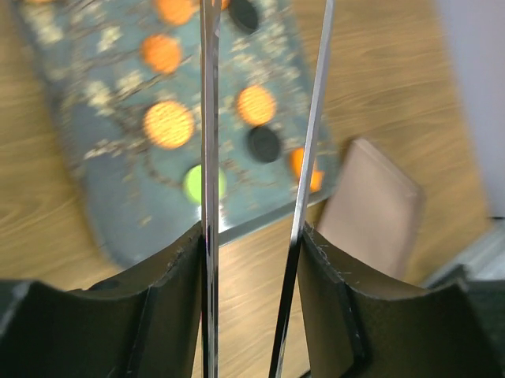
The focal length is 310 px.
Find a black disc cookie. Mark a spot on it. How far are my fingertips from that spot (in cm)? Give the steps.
Where the fingertips would meet: pixel (251, 227), depth ≈ 14.9 cm
Black disc cookie: pixel (263, 142), depth ≈ 37.6 cm
Ahead = object depth − fingertip depth = 37.6 − 14.9 = 22.7 cm
Right of the fingertips ≈ 1.2 cm
Down from the fingertips ≈ -7.8 cm
Straight-line distance = √(ahead² + right² + down²) = √(22.7² + 1.2² + (-7.8)²) = 24.0 cm
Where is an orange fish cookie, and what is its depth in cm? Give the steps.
Position in the image: (169, 122)
Edge pixels: (151, 107), (186, 141)
Apparent size = √((186 − 151)² + (141 − 107)²) = 49 px
Real size ≈ 4.9 cm
Distance from the camera = focal length × real size / apparent size = 310 × 4.9 / 49 = 31.0 cm
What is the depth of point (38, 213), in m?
0.27
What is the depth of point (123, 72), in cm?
31.1
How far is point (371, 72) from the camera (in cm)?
50.6
